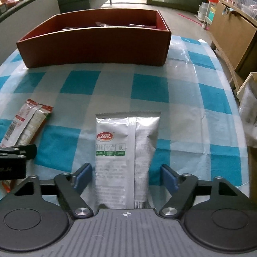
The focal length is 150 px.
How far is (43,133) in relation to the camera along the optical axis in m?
0.171

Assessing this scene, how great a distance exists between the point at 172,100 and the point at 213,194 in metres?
0.158

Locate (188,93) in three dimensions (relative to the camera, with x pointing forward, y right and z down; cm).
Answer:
(20.9, 9.2, -5.4)

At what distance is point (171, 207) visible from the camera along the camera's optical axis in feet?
0.192

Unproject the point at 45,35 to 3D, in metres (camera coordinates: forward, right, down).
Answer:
(0.183, -0.139, -0.159)

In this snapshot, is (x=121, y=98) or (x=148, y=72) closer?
(x=121, y=98)

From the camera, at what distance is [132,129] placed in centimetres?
13.2

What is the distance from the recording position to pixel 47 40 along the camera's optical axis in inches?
7.56

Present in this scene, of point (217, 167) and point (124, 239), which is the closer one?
point (124, 239)

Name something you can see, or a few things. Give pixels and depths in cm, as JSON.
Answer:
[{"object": "silver pouch", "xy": [125, 158], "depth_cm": 12.3}, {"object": "checkered tablecloth", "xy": [151, 87], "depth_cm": 21.2}, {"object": "red box", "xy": [96, 45], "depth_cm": 21.0}]

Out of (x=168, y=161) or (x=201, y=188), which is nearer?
(x=201, y=188)

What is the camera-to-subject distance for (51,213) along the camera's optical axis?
4.8 cm

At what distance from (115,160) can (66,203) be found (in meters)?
0.066

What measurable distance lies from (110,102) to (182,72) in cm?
14.0

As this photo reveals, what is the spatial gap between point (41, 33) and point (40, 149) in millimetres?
281

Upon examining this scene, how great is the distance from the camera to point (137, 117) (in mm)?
136

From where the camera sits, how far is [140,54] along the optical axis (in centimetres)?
22.1

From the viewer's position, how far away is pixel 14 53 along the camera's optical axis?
0.294m
